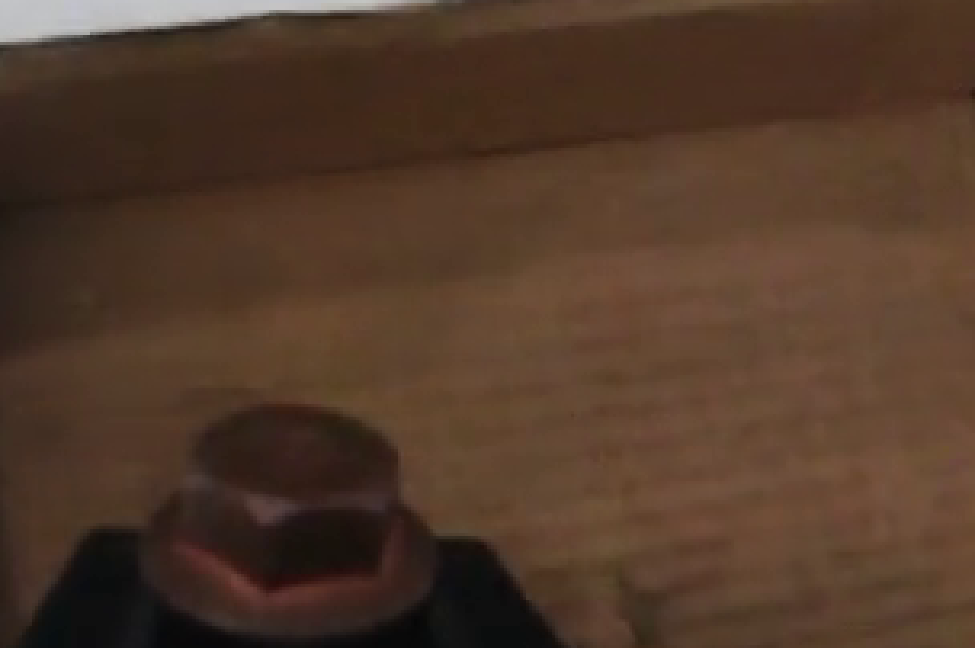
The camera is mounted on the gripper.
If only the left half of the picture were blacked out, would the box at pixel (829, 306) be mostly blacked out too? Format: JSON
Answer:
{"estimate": "no"}
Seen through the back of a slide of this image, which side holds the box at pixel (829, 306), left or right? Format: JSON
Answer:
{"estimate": "left"}
